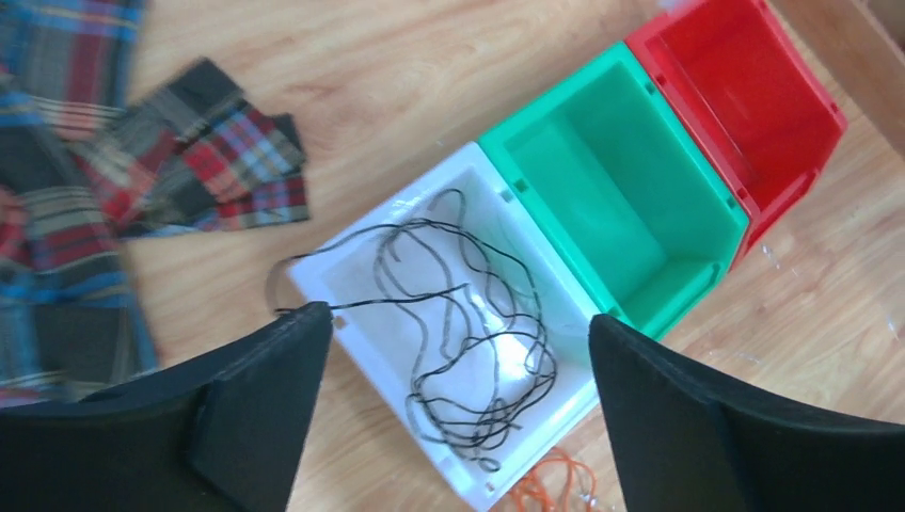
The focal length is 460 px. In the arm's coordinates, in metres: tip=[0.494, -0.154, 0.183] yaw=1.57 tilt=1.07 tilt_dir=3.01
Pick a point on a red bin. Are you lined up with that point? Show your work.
Red bin: at (756, 109)
Going straight down, the gripper lands at: (407, 330)
Offset right in the picture ~ 0.265 m
Offset up in the picture ~ 0.177 m
Picture right, in the arm's axes = (cos(yaw), sin(yaw)) = (cos(1.57), sin(1.57)) = (0.001, 1.000)
Picture up, in the arm's axes = (-sin(yaw), cos(yaw)) = (-1.000, 0.001)
Move = offset right * picture right + offset up * picture up = 0.265 * (0.001, 1.000) + 0.177 * (-1.000, 0.001) = (-0.177, 0.265) m
Goal = tip + move = (0.494, -0.154) + (-0.177, 0.265) = (0.317, 0.111) m
Length of the move = sqrt((-0.177)**2 + 0.265**2) = 0.319 m
Lined up (within 0.02 m)? 0.319 >= 0.02, so no
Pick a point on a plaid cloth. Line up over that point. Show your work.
Plaid cloth: at (77, 347)
Going straight down, the gripper lands at: (407, 330)
Offset right in the picture ~ -0.178 m
Offset up in the picture ~ -0.014 m
Picture right, in the arm's axes = (cos(yaw), sin(yaw)) = (cos(1.57), sin(1.57)) = (0.001, 1.000)
Picture up, in the arm's axes = (-sin(yaw), cos(yaw)) = (-1.000, 0.001)
Move = offset right * picture right + offset up * picture up = -0.178 * (0.001, 1.000) + (-0.014) * (-1.000, 0.001) = (0.014, -0.178) m
Goal = tip + move = (0.494, -0.154) + (0.014, -0.178) = (0.508, -0.332) m
Length of the move = sqrt(0.014**2 + (-0.178)**2) = 0.179 m
Already lined up (within 0.02 m)? 0.179 >= 0.02, so no
